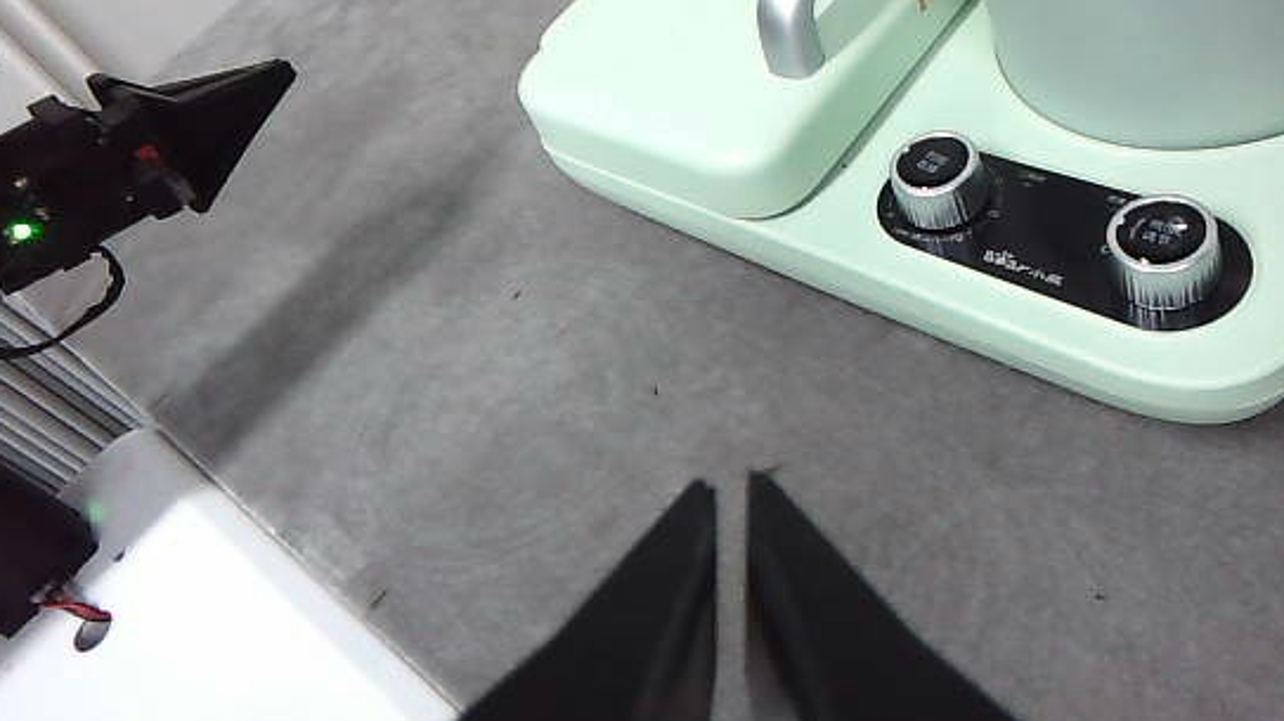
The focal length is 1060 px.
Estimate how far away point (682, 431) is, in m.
0.451
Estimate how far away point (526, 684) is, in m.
0.080
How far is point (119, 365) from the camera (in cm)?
61.6
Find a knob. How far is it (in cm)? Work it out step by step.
Position in the image: (939, 180)
Endpoints: (921, 137), (959, 226)
Span in pixels = √((959 - 921)² + (226 - 137)²) = 97 px
Actual span ≈ 3.8 cm
Distance from the camera = focal length · actual span / span in pixels = 1060 · 3.8 / 97 = 41.5 cm
